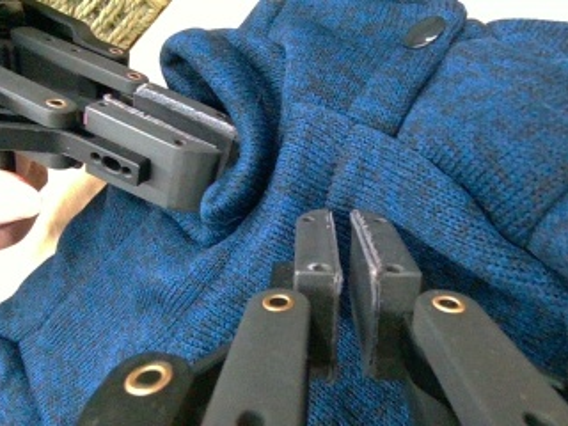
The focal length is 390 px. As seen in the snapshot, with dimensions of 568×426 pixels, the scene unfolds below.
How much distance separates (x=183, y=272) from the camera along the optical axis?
0.13 metres

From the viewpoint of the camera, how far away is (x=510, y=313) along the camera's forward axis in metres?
0.08

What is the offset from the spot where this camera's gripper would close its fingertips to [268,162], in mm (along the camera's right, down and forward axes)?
(-18, -20, -5)

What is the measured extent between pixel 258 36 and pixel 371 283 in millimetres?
98

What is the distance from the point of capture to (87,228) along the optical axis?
18.3 cm

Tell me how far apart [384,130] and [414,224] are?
0.077 feet

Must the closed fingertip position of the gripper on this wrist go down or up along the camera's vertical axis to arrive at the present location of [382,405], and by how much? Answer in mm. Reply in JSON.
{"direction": "down", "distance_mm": 36}

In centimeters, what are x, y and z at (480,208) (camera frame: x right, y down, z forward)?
(4.3, -0.1, 8.3)

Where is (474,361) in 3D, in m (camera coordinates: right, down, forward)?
(0.026, 0.021, 0.052)

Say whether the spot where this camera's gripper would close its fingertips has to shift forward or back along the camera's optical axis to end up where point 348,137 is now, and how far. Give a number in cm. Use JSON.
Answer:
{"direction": "back", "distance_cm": 1.8}

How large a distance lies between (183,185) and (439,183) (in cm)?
7.4

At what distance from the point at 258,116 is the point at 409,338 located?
71mm

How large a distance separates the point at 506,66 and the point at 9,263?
10.41 inches

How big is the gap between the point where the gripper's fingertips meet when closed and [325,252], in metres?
0.04

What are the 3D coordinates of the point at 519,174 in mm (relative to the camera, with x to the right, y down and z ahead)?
(49, -8, 77)

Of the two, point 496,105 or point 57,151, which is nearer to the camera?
point 496,105

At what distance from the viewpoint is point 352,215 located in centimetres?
9.3

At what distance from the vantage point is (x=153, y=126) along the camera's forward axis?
11.8 cm

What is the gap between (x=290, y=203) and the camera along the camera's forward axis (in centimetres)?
10.0

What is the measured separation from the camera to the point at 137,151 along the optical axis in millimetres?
117

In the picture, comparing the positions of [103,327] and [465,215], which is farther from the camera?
[103,327]

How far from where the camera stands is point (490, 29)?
97 mm

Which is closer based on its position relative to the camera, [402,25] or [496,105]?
[496,105]

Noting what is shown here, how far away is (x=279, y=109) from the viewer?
0.372 feet

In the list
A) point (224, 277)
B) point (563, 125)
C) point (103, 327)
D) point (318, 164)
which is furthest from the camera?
point (103, 327)

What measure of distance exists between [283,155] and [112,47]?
0.11 metres

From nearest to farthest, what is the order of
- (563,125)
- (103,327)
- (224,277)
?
(563,125)
(224,277)
(103,327)
